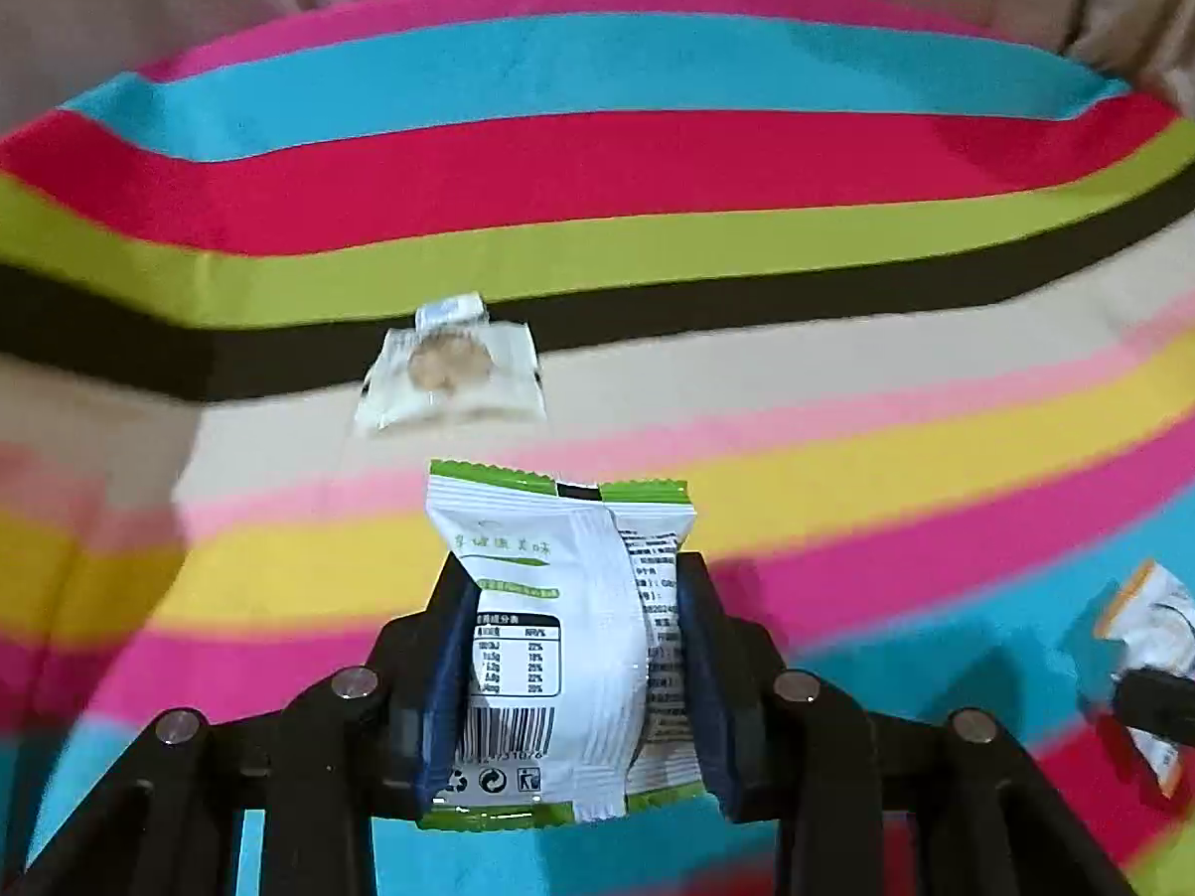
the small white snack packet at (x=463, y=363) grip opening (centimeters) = 8.1
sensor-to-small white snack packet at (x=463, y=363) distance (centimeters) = 28.6
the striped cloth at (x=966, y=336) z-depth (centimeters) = 29.3
